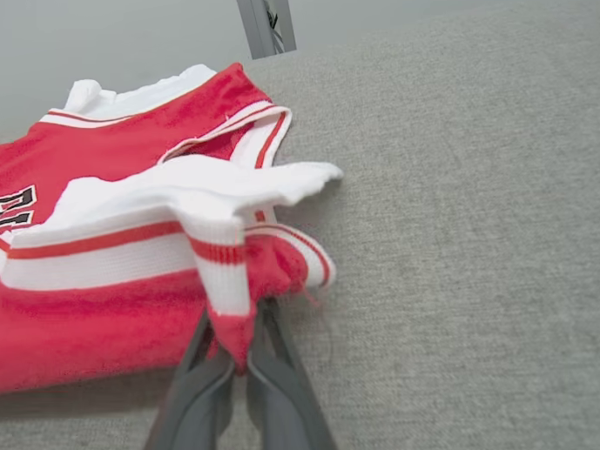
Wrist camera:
The image puts point <4, 325> at a depth of 125 mm.
Point <4, 325> and point <531, 312> are 163 mm apart.
Point <457, 322> is at a depth of 135 mm.
